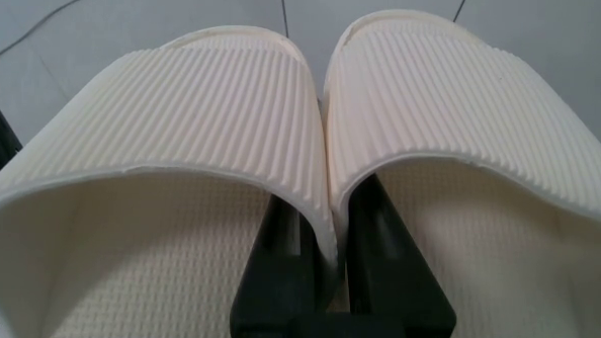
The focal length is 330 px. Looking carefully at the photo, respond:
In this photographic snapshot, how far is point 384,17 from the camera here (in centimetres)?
17.0

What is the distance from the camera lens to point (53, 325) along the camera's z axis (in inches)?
4.46

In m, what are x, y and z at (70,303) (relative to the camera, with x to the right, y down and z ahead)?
(-0.081, 0.047, 0.116)

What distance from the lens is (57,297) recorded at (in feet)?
0.39

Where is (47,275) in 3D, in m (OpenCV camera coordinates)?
(-0.092, 0.039, 0.119)

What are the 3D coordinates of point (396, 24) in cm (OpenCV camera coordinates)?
(4.8, -7.3, 16.6)

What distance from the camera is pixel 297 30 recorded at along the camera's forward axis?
1.796 feet

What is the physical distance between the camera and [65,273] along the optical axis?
123 mm

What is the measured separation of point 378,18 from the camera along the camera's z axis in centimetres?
17.0

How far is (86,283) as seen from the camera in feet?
0.37

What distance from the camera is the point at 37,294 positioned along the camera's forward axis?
0.381 ft

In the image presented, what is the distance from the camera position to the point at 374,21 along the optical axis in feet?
0.56
